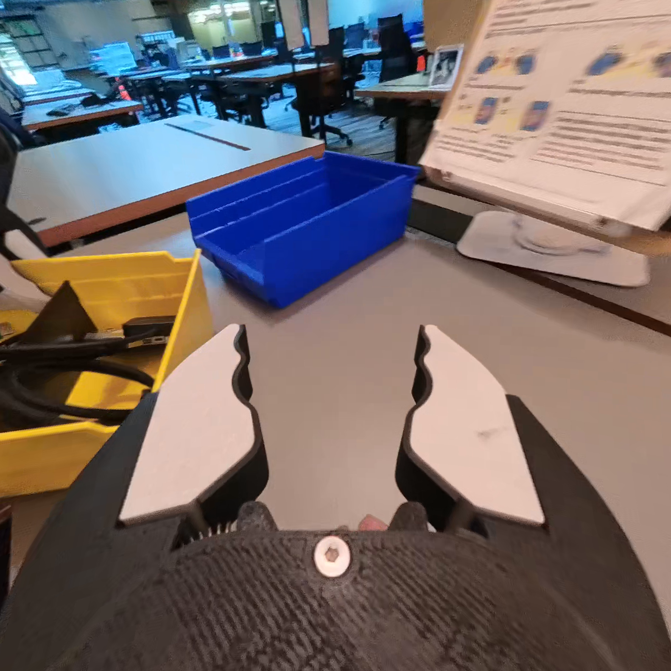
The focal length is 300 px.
the yellow bin at (181, 314) or the black box at (147, 326) in front = The yellow bin.
measured depth of the grey table at (362, 374) = 13 inches.
point (19, 184) depth = 34 inches.
Distance (the yellow bin at (181, 314), the black box at (147, 326)) = 4 inches.
Euclidean distance the grey table at (362, 374) to the white stand at (578, 118) = 13 inches.
farther from camera (point (416, 17) vs point (198, 495)) = Point (416, 17).
point (634, 247) ↔ point (19, 184) distance = 54 inches.
spatial distance point (384, 29) to point (198, 495) = 187 inches.
